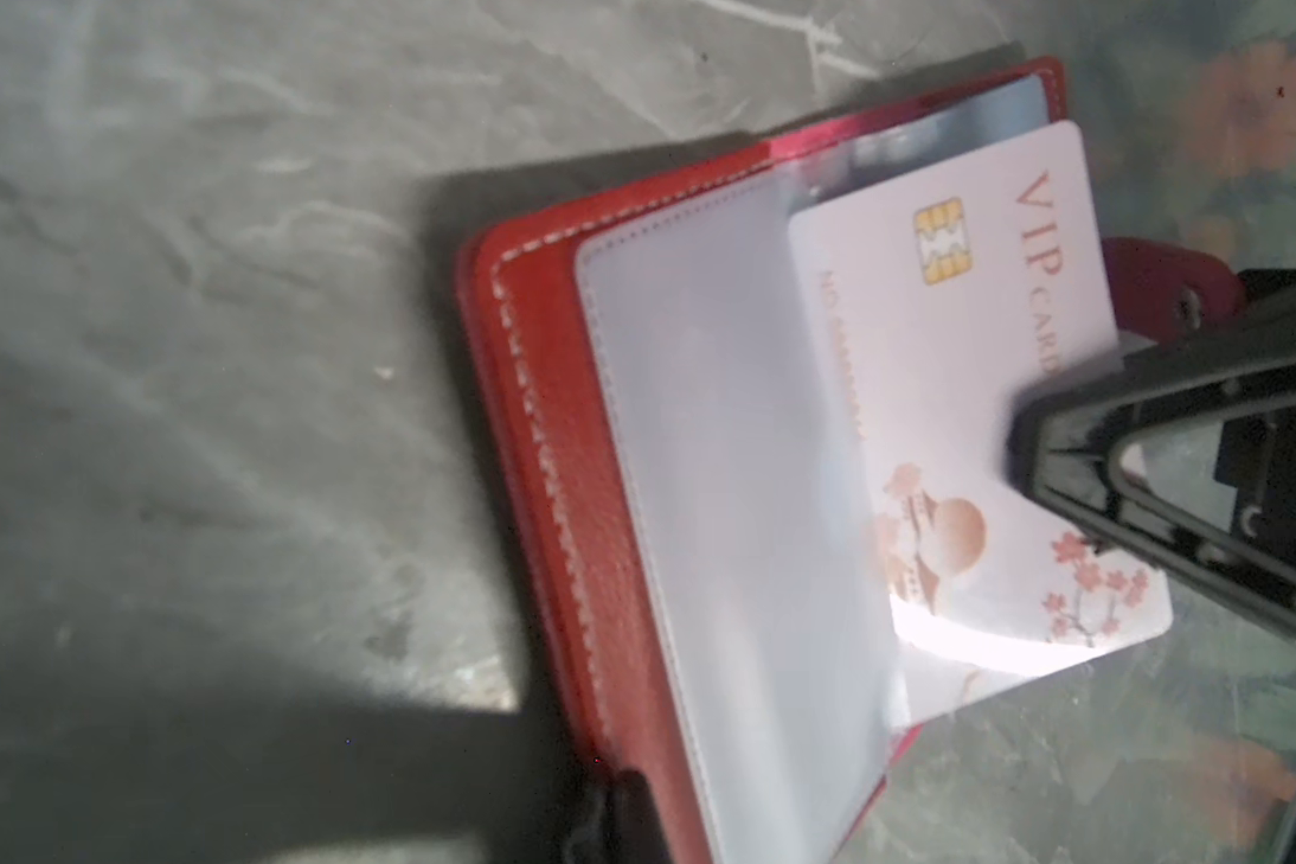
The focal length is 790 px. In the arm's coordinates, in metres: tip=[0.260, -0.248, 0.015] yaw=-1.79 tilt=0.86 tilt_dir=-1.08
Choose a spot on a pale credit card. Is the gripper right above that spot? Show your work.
Pale credit card: pixel (938, 336)
Spot straight below the gripper: (601, 791)
Offset right in the picture ≈ 0.054 m
Offset up in the picture ≈ 0.055 m
Picture right, in the arm's axes = (cos(yaw), sin(yaw)) = (cos(-1.79), sin(-1.79)) = (-0.217, -0.976)
Picture up, in the arm's axes = (-sin(yaw), cos(yaw)) = (0.976, -0.217)
Move = offset right × picture right + offset up × picture up = 0.054 × (-0.217, -0.976) + 0.055 × (0.976, -0.217) = (0.042, -0.065) m
Goal = tip + move = (0.260, -0.248) + (0.042, -0.065) = (0.302, -0.313) m
Distance to move = √(0.042² + (-0.065)²) = 0.077 m
Lined up (within 0.02 m)? 0.077 ≥ 0.02, so no
